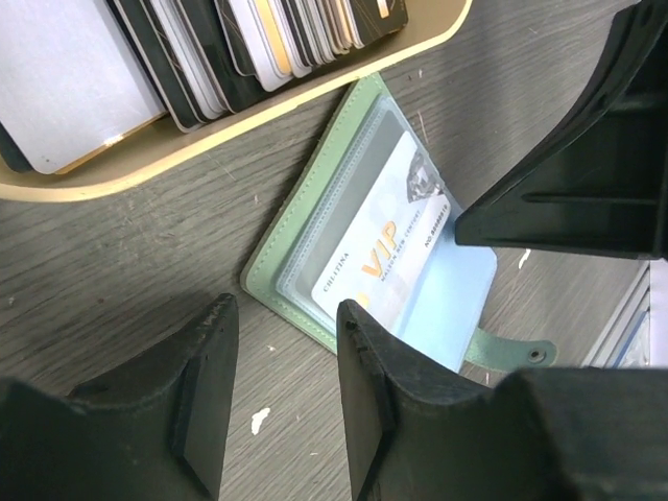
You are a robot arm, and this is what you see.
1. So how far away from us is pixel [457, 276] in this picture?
24.3 cm.
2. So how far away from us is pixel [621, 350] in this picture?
52.8 cm.
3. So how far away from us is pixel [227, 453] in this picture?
15.7 cm.
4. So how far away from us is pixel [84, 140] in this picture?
10.1 cm.
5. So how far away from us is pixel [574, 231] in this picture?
21.2 cm.
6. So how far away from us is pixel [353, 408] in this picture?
10.7 cm.
